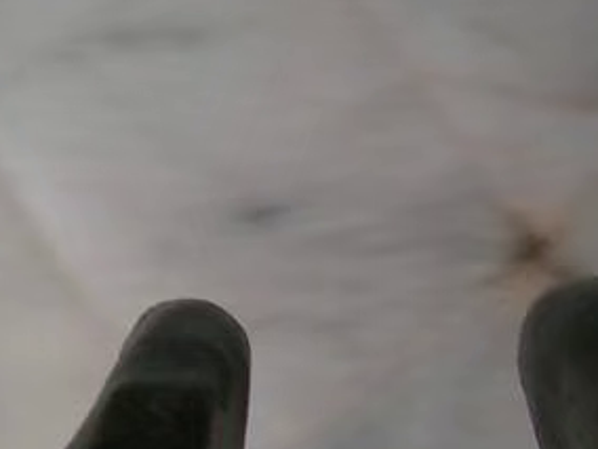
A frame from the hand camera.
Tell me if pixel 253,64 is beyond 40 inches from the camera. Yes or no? No
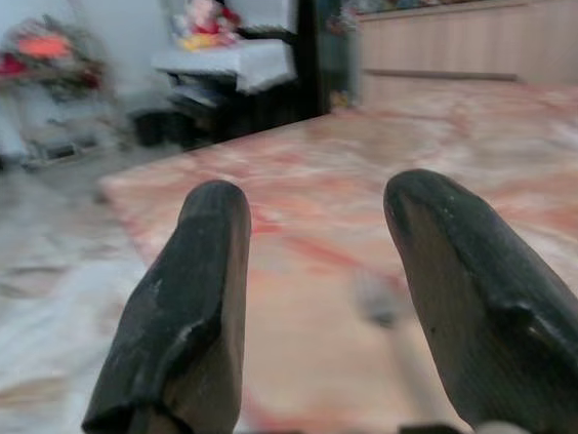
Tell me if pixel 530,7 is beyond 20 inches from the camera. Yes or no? Yes
